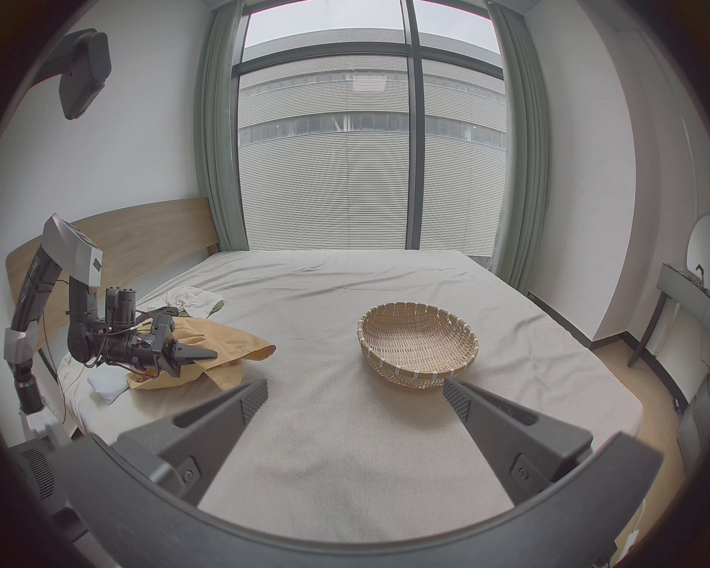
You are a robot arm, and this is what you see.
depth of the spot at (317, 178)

~1.34 meters

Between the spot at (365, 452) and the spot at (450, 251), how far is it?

~1.43 meters

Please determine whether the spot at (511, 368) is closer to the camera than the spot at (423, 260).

Yes

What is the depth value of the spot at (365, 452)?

~0.24 meters

